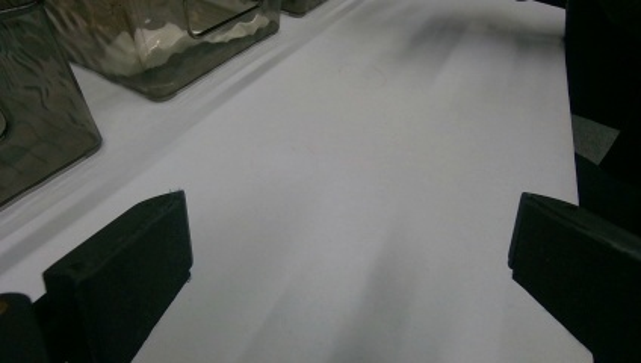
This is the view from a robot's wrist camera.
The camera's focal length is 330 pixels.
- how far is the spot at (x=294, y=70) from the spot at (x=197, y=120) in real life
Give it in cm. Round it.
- 9 centimeters
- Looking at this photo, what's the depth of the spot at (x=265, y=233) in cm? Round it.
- 16 centimeters
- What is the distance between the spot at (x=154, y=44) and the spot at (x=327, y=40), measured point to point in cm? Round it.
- 16 centimeters
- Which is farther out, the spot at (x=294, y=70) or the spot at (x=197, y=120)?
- the spot at (x=294, y=70)
